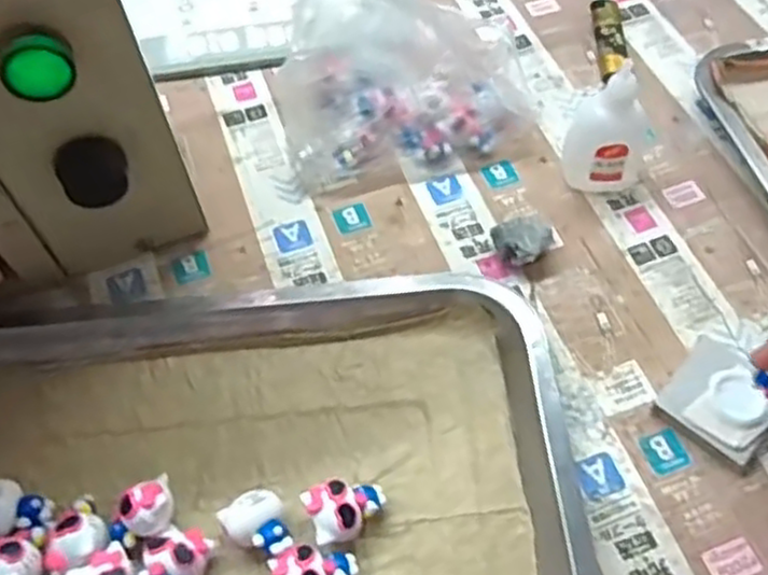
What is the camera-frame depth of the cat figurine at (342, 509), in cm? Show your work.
Edge pixels: (299, 498), (385, 498)
True span across the view ≈ 3.8 cm
Apparent span = 385 - 299 = 86 px
Focal length ≈ 750 px
Distance = focal length × true span / apparent span = 750 × 3.8 / 86 = 33.1 cm
